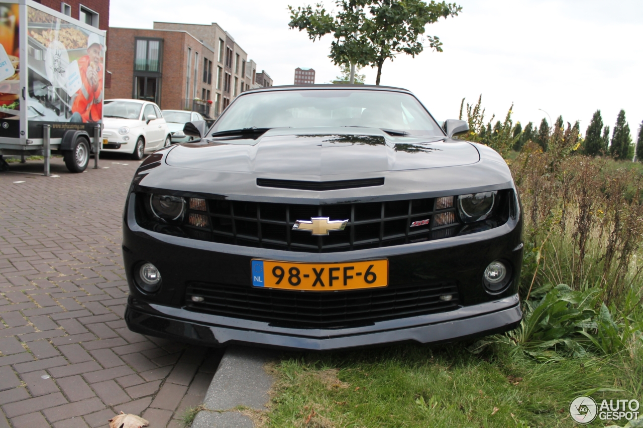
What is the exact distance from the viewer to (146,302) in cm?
238

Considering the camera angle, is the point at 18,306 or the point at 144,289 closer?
the point at 144,289

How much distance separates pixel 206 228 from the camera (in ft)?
7.48

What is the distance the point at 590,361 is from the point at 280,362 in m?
1.43

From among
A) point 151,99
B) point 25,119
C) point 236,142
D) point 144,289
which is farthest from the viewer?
point 151,99

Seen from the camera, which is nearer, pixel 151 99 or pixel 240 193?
pixel 240 193

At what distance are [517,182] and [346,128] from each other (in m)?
2.60

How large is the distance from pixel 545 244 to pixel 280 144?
80.8 inches

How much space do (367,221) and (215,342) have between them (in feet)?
2.85

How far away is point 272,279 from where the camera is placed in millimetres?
2158

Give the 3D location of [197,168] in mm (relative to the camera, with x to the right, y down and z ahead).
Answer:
(-591, -215, 2379)

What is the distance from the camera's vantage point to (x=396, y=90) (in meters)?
4.00

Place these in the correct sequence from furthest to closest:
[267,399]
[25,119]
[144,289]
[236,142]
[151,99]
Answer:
[151,99]
[25,119]
[236,142]
[144,289]
[267,399]

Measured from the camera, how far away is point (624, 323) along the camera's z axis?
264 cm

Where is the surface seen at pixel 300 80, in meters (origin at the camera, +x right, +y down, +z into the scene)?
(-1.27, -7.99, 29.83)

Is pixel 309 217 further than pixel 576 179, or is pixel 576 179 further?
pixel 576 179

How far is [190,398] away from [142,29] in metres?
50.8

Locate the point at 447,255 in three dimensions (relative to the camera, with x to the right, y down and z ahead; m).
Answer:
(0.55, 0.18, 2.19)

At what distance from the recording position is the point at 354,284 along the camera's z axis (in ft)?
7.00

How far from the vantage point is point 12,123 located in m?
8.74

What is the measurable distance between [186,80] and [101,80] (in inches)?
1512

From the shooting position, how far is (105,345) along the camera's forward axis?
2.73 m

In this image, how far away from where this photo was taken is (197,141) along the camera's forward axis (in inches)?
124
